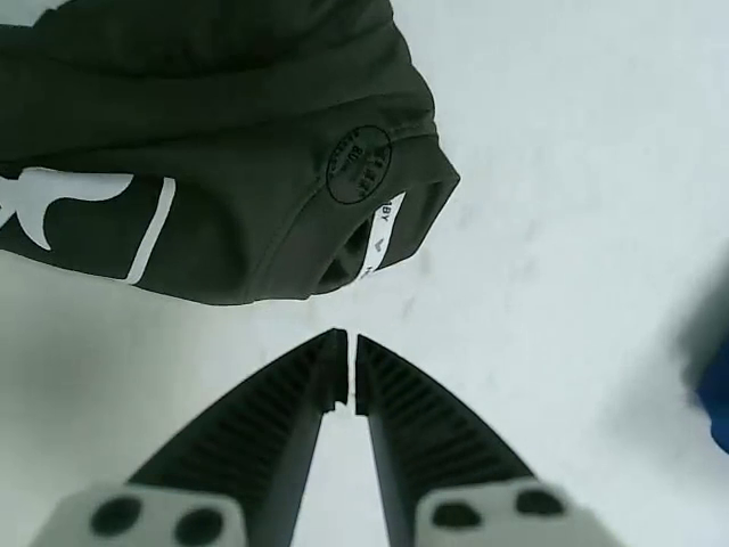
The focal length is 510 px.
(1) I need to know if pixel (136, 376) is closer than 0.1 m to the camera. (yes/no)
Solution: no
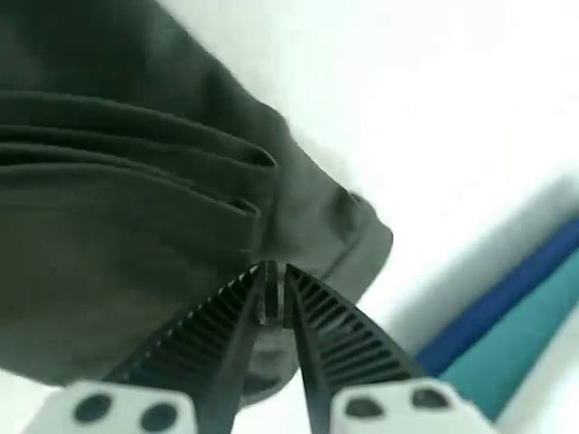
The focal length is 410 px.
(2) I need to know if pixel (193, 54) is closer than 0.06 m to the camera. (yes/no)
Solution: no
